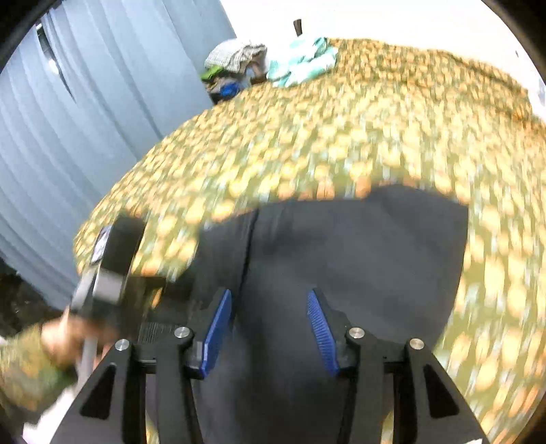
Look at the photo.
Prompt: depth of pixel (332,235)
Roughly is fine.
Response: Relative to the camera, pixel (332,235) sits at a depth of 27 centimeters.

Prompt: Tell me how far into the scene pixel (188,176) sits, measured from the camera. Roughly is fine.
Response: The depth of pixel (188,176) is 54 centimeters.

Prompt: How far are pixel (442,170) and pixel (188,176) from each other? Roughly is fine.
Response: A string stretched from pixel (442,170) to pixel (188,176) would measure 62 centimeters.

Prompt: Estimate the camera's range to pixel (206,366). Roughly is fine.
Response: Along the camera's viewing axis, pixel (206,366) is 6 centimeters out.

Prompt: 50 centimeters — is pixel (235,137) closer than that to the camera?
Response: No.

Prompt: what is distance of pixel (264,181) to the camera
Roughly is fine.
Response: Pixel (264,181) appears at a camera distance of 42 centimeters.

